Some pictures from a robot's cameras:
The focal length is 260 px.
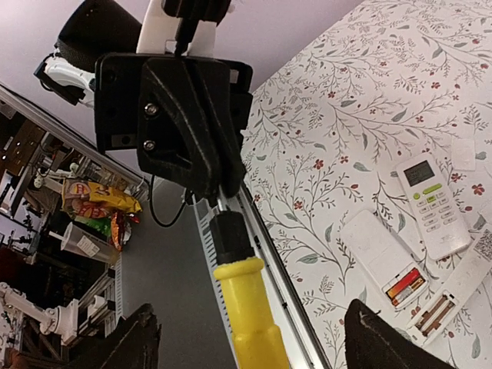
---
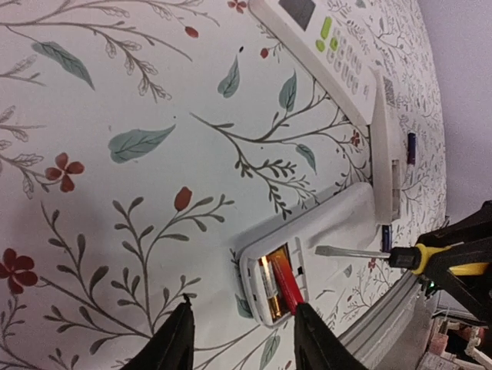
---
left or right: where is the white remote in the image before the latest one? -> right
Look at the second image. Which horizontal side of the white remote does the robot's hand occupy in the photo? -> left
